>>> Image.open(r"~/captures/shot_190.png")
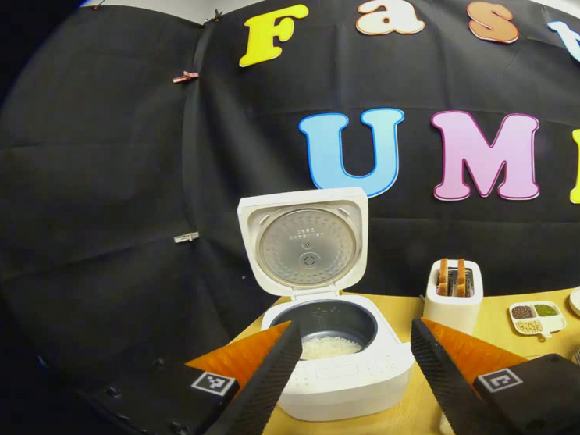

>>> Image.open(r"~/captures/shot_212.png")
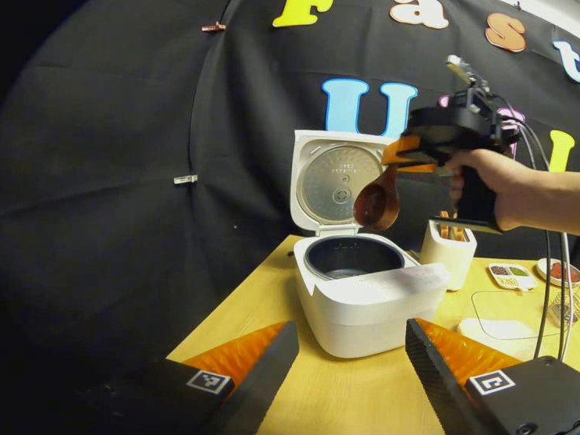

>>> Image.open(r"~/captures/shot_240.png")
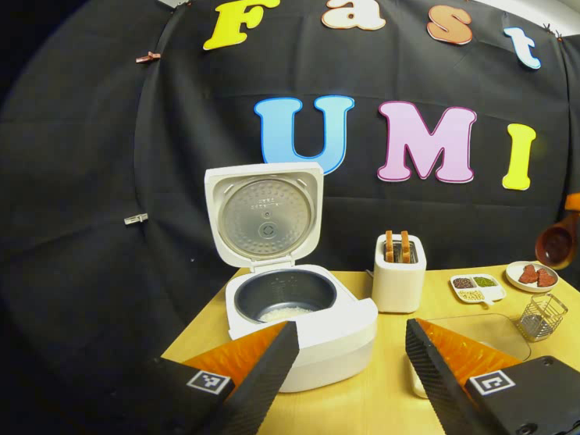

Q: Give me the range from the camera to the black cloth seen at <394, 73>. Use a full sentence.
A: The black cloth seen at <394, 73> lies at roughly 64.3 cm from the camera.
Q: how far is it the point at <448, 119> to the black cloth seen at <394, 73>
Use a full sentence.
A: The distance of the point at <448, 119> from the black cloth seen at <394, 73> is about 25.6 cm.
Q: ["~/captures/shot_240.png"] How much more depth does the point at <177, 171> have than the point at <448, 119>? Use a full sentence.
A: The camera's distance to the point at <177, 171> is greater than its distance to the point at <448, 119> by 21.2 cm.
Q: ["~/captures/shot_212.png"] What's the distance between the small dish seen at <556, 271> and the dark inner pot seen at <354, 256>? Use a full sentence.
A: Between the small dish seen at <556, 271> and the dark inner pot seen at <354, 256>, the distance is 78.5 cm.
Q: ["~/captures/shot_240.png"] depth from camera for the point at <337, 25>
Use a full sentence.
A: The scene depth at the point at <337, 25> is 62.1 cm.
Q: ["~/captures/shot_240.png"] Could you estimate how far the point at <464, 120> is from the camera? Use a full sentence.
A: Looking through the camera, the point at <464, 120> is about 62.7 cm away.
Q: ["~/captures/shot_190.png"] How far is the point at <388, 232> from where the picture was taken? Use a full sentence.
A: The z-distance from the camera to the point at <388, 232> is 70.6 cm.
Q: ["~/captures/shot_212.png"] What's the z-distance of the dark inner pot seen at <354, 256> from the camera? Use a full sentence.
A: The camera is separated from the dark inner pot seen at <354, 256> by 58.5 cm.
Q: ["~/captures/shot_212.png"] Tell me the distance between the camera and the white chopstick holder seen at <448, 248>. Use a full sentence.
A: Along the camera's viewing axis, the white chopstick holder seen at <448, 248> is 51.6 cm out.
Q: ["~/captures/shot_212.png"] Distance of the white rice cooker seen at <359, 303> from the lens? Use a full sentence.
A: The depth of the white rice cooker seen at <359, 303> is 32.1 cm.
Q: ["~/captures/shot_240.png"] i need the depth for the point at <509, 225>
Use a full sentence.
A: Looking through the camera, the point at <509, 225> is about 67.8 cm away.
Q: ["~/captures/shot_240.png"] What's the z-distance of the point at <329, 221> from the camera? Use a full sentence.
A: The z-distance from the camera to the point at <329, 221> is 83.4 cm.
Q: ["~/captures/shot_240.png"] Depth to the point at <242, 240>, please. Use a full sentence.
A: Measured from the camera, the point at <242, 240> is 53.0 cm away.
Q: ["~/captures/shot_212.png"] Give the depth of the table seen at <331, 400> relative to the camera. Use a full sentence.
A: The range from the camera to the table seen at <331, 400> is 28.6 cm.
